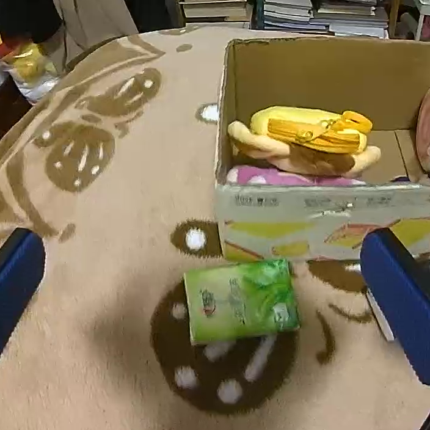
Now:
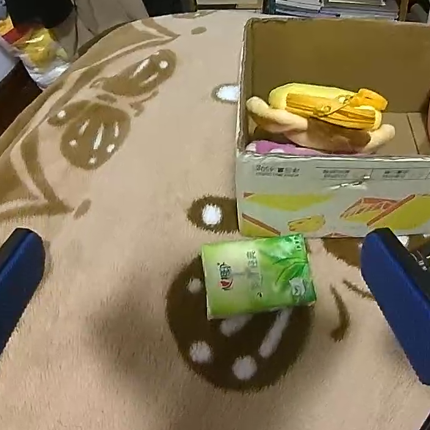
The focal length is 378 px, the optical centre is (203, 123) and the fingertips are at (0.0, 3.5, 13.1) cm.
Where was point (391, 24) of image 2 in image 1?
[380, 41]
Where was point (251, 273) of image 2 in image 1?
[233, 301]
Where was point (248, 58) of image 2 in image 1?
[229, 82]
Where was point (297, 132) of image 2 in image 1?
[279, 157]
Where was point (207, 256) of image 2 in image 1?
[190, 283]
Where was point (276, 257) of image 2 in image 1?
[259, 284]
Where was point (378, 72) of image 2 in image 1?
[365, 89]
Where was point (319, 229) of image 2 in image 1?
[303, 253]
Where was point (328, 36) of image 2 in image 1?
[315, 56]
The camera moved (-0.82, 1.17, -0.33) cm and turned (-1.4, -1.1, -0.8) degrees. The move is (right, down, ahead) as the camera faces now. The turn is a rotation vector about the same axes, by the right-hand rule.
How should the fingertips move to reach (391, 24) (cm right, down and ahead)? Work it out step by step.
Same point in image 1: (380, 41)
Lens distortion: too large to triangulate
Depth by eye ≈ 28.5 cm
Right of the camera ≈ 16.1 cm
Down from the camera ≈ -8.4 cm
From the fingertips = (right, down, depth) - fingertips = (16.1, -8.4, 28.5) - (0.0, 3.5, 13.1) = (16.1, -11.9, 15.4) cm
Is that point where the fingertips would close? no
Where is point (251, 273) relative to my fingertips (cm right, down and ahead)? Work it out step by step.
Same point in image 1: (233, 301)
Lens distortion: too large to triangulate
Depth by eye ≈ 24.0 cm
Right of the camera ≈ 3.2 cm
Down from the camera ≈ 10.2 cm
From the fingertips = (right, down, depth) - fingertips = (3.2, 10.2, 24.0) - (0.0, 3.5, 13.1) = (3.2, 6.7, 10.9) cm
Is that point where the fingertips would close? no
